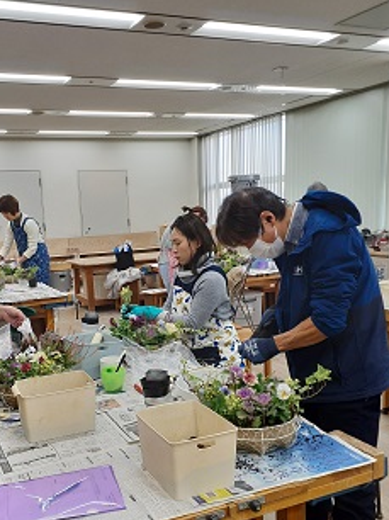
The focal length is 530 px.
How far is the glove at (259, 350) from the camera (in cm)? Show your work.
Endpoints: (238, 351), (279, 351)
Real size: about 12.9 cm
Apparent size = 279 - 238 = 41 px
Depth = focal length * real size / apparent size = 530 * 12.9 / 41 = 166.8 cm
